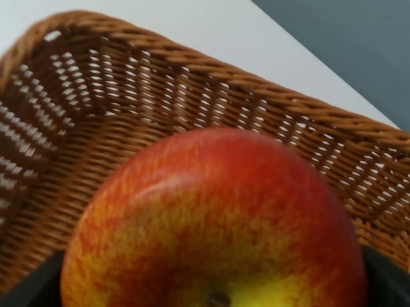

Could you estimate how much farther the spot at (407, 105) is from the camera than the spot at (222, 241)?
roughly 15.9 in

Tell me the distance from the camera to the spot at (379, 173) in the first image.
roughly 11.0 in

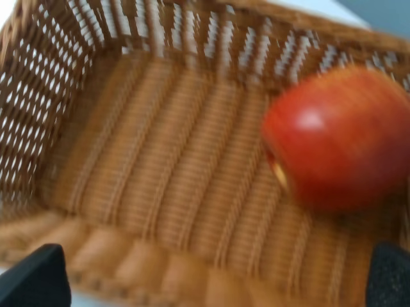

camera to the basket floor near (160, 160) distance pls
roughly 11.1 in

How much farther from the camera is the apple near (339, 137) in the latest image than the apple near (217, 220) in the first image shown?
4.9 in

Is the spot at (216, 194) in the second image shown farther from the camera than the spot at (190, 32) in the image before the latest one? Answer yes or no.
no

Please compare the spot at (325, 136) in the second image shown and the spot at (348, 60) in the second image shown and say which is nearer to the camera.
the spot at (325, 136) in the second image shown

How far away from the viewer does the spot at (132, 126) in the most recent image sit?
roughly 11.5 in

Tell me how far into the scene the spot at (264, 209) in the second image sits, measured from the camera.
roughly 10.8 in

